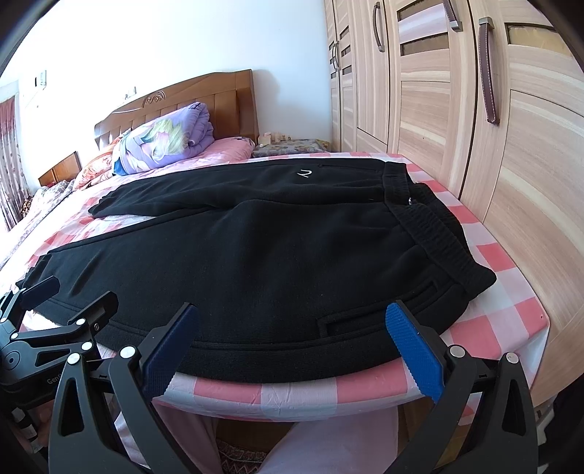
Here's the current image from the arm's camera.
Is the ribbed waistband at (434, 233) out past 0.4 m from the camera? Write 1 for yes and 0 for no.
0
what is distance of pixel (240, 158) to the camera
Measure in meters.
About 1.244 m
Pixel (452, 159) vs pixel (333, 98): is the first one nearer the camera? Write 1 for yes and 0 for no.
1
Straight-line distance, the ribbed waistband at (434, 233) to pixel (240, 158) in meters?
About 1.224 m
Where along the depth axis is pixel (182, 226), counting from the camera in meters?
About 0.300 m
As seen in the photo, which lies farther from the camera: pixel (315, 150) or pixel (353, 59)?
Pixel (315, 150)
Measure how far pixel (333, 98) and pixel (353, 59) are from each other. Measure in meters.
About 0.642 m
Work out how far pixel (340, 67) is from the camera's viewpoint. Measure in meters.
About 1.048 m
